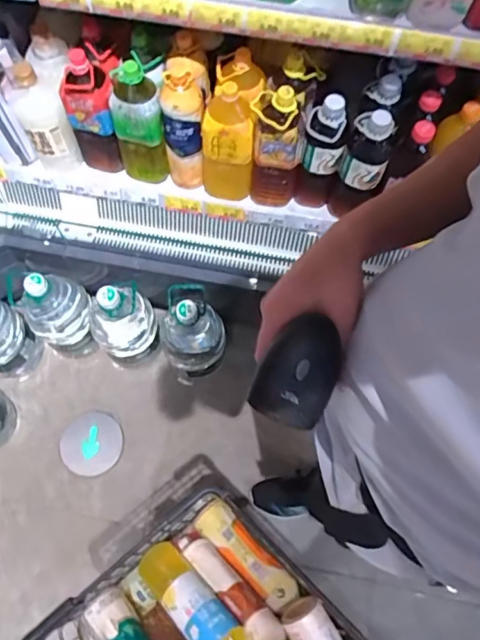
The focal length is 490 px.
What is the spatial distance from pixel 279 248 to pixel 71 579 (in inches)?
42.91

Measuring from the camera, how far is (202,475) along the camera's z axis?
55.78 inches

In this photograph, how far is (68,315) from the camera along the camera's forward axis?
1317mm

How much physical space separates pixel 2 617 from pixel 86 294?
2.920 feet

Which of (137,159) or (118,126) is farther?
(137,159)

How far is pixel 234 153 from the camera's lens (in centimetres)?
107.1

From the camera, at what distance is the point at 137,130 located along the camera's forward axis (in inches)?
43.10

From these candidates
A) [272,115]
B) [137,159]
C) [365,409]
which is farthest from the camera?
[137,159]

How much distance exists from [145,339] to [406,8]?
3.344ft

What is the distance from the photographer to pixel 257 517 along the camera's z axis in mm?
1350

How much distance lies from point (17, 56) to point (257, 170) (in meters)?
0.635

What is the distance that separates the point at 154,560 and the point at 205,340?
0.629m

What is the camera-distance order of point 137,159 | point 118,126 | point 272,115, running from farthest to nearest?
point 137,159 → point 118,126 → point 272,115

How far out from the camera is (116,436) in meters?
1.437

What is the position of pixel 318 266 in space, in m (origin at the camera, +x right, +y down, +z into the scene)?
(0.066, -0.045, 0.413)

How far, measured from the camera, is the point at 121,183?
1.270 metres

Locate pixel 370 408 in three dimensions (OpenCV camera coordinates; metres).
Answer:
(0.100, 0.068, 0.375)

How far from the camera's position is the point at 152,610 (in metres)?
0.748

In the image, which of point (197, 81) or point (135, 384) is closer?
point (197, 81)

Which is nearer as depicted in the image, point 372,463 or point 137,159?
point 372,463

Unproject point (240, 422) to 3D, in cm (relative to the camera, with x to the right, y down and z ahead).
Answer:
(0.1, 30.9, 146.1)

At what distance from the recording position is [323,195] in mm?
1208

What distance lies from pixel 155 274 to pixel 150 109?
0.405m
